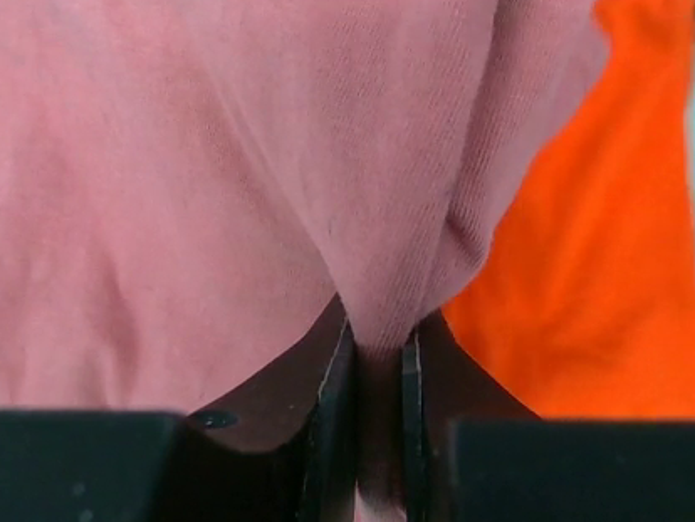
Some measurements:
The surface at column 603, row 232 has a depth from the camera of twenty-six centimetres.
In this image, the depth of the surface at column 563, row 398 is roughly twenty-six centimetres.
The distance from the surface at column 180, row 319 to the surface at column 509, row 26 is fourteen centimetres.
The surface at column 180, row 319 has a depth from the camera of twenty-one centimetres.
Of the two, the surface at column 271, row 323 and the surface at column 670, row 306, the farther is the surface at column 670, row 306.
distance from the surface at column 670, row 306 to the surface at column 603, row 232 is roughly four centimetres
The distance between the camera and the surface at column 205, row 302 comes out to twenty-one centimetres.
The distance between the lens and the surface at column 509, row 26 is thirteen centimetres.
